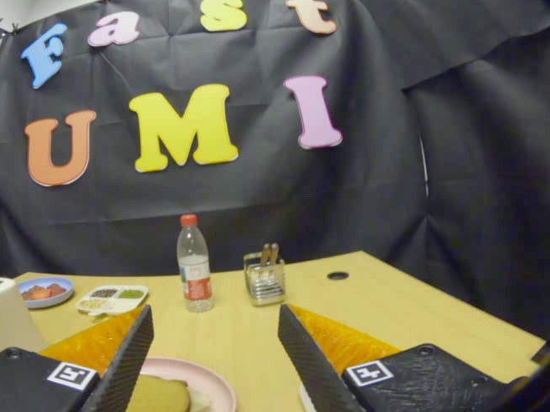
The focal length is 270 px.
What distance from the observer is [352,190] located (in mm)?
1011

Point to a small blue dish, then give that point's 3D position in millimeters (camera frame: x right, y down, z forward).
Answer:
[44, 292], at (-589, 286, 482)

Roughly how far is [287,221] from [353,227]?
10.72 inches

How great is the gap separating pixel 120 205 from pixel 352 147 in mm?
887

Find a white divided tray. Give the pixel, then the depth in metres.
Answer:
[111,298], 0.523 metres

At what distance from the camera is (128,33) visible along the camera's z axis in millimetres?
761

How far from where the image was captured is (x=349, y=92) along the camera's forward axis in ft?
3.19

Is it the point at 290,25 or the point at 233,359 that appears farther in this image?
the point at 290,25

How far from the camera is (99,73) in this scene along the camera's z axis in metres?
0.76

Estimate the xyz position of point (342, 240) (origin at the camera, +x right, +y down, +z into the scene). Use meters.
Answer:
(0.268, 0.154, 1.025)

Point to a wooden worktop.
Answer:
(434, 311)

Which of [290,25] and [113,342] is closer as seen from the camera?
[113,342]

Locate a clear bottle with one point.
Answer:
[194,265]

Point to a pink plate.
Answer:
(216,394)

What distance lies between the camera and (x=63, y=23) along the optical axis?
2.122 feet

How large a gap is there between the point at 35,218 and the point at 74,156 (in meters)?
0.32

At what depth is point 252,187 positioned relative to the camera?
929 millimetres

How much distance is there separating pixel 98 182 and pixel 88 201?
89mm

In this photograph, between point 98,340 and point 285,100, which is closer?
point 98,340

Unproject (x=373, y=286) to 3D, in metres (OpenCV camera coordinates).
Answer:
(0.224, 0.202, 0.543)

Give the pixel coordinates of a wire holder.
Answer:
[265,281]

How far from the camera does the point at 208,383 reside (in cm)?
25.3

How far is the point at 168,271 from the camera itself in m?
0.87
